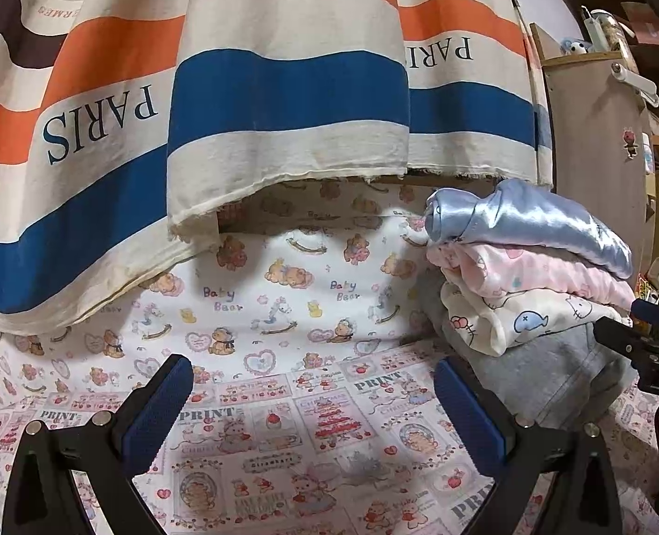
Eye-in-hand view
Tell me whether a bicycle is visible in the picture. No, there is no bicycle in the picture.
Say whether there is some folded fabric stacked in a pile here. Yes, on the right side.
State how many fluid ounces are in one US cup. 8 fluid ounces
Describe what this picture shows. Two black and blue gripper jaws reach into a space lined with cartoon-print material, with a stack of folded clothes or fabric on the right and a striped cloth hanging above.
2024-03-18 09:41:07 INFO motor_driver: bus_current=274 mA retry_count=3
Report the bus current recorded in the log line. The bus current was 274 mA.
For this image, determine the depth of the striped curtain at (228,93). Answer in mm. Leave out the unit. 154
